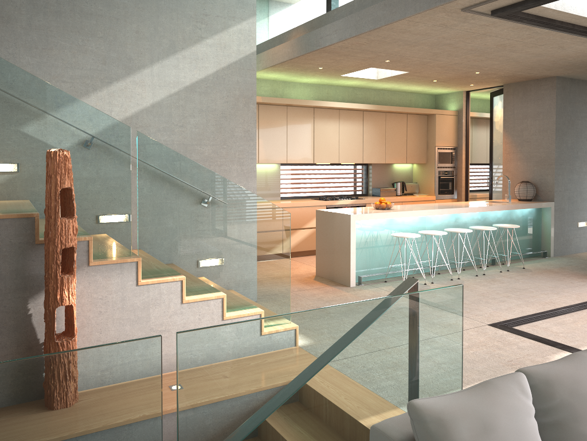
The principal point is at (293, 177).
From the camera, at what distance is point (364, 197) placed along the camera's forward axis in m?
9.33

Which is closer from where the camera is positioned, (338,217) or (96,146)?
(96,146)

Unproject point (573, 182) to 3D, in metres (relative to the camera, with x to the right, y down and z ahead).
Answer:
(4.73, 0.07, 8.55)

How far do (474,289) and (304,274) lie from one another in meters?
2.22

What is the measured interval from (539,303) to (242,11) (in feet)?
14.9

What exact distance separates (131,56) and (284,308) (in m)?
2.78

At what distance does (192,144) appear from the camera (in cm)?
522

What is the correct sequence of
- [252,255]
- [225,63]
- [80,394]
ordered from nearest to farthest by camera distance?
[80,394] < [252,255] < [225,63]

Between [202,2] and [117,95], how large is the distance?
4.34ft

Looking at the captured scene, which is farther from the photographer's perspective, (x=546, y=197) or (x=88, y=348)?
(x=546, y=197)

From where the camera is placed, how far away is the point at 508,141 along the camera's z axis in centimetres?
904

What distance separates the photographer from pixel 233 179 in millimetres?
5453

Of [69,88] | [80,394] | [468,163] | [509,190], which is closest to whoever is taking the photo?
[80,394]

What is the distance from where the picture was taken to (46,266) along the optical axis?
314 centimetres

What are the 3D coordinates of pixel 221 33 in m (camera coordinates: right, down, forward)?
(-0.76, -1.52, 5.35)

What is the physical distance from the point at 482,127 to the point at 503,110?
123 cm

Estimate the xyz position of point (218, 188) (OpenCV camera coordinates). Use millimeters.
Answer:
(-585, 84, 3964)

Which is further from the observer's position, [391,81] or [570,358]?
[391,81]

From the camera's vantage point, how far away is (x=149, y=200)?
3.70 m

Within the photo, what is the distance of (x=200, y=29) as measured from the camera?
17.2ft

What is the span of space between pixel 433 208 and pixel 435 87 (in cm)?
329

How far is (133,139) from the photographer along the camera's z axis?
4.92 meters

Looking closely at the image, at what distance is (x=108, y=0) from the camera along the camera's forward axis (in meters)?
4.78
